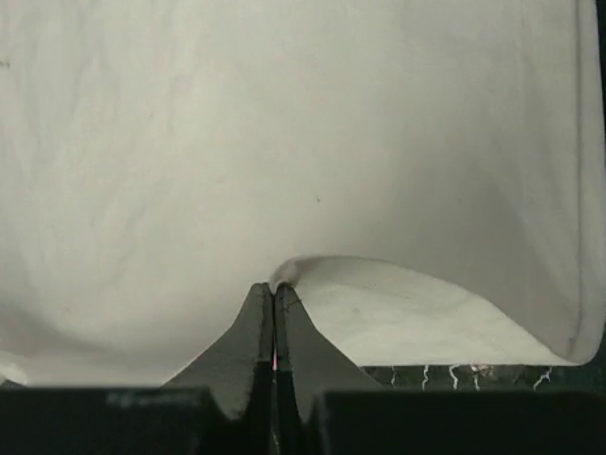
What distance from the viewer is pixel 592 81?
0.631 ft

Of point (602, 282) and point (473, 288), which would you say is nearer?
point (602, 282)

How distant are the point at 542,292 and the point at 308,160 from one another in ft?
0.416

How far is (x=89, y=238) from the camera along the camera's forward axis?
0.422m

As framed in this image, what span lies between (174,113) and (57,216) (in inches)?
7.42

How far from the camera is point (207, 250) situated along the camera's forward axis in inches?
13.39

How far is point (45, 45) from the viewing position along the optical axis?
0.383 metres

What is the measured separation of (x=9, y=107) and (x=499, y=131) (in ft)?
1.338

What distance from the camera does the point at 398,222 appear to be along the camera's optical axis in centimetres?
25.4

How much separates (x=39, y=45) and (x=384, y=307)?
33.8cm

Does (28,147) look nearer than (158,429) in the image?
No

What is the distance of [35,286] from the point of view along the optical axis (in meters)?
0.508

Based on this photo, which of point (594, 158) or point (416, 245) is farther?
point (416, 245)

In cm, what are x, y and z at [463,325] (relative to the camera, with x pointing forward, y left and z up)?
(22.4, -6.8, -4.2)

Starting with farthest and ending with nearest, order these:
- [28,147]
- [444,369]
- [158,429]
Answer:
[28,147], [444,369], [158,429]

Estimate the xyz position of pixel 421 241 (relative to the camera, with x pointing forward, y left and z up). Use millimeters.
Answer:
(249, -56, -7)

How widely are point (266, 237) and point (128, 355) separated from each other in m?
0.210

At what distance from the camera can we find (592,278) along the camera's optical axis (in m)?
0.210

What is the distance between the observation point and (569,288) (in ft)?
0.709

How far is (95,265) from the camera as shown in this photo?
0.429m

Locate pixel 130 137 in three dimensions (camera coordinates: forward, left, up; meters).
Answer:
(0.354, 0.119, 0.062)

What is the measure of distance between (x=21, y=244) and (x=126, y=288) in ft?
0.549

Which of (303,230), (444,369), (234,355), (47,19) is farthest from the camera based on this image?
(47,19)
